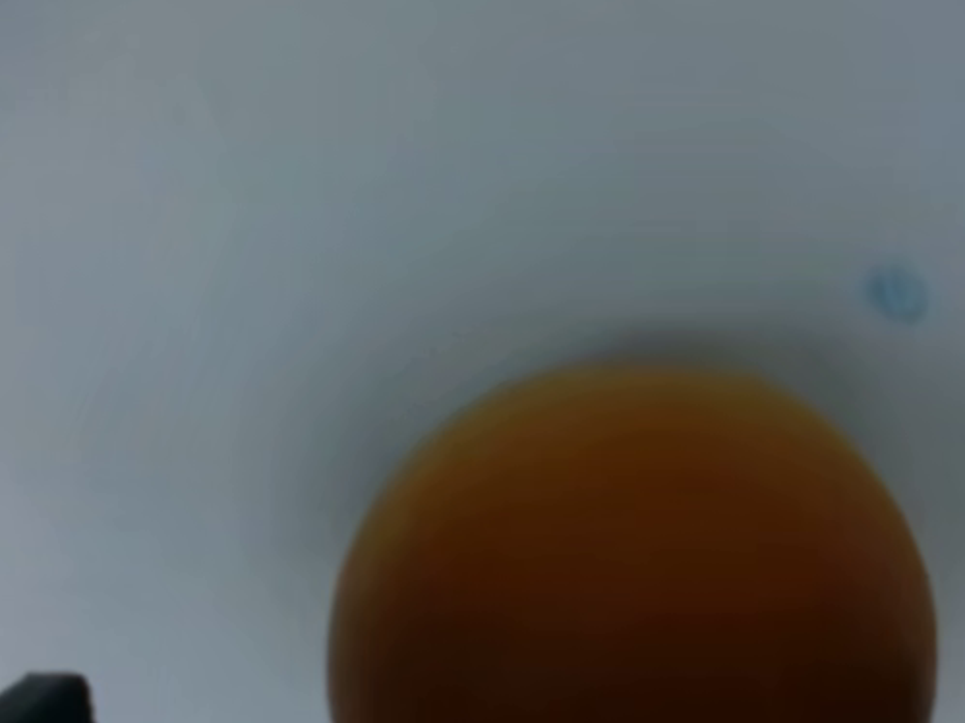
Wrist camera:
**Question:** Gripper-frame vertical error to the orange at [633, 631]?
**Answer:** Moving 0.3 inches up aligns it.

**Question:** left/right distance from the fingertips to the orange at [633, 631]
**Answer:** 0.4 inches right, roughly.

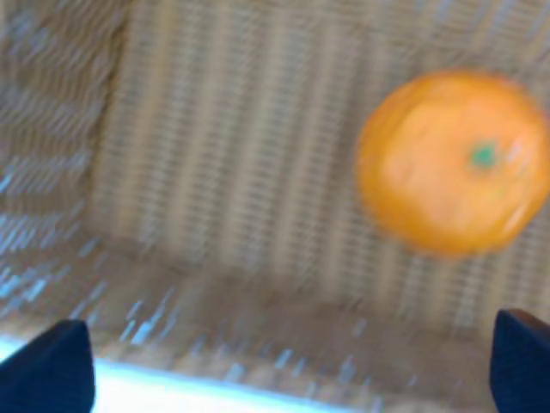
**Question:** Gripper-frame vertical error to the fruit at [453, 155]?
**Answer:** Moving 0.4 inches up aligns it.

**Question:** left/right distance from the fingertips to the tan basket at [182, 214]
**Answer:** 1.8 inches left, roughly.

